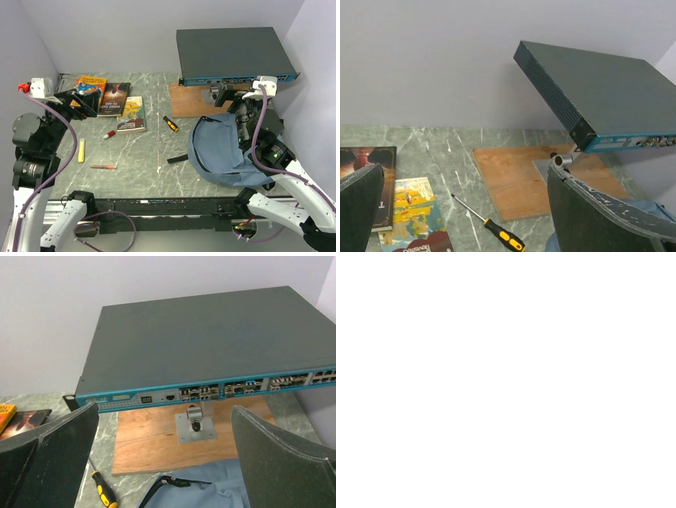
range to the spot at pixel x=463, y=29: 63.5cm
range the books at x=418, y=226 to the spot at pixel x=388, y=211: 6.5cm
depth gap the spot at pixel x=632, y=13 vs the spot at pixel x=607, y=123: 27.5cm
distance between the spot at pixel x=607, y=123 and the spot at pixel x=429, y=10: 40.9cm
distance from the spot at pixel x=667, y=57 to the spot at pixel x=507, y=171: 60.6cm
camera depth of the spot at pixel x=388, y=211: 51.8cm
depth at the books at x=418, y=226: 53.5cm
farther item, the spot at pixel x=507, y=171 vs the spot at pixel x=429, y=10: The spot at pixel x=507, y=171
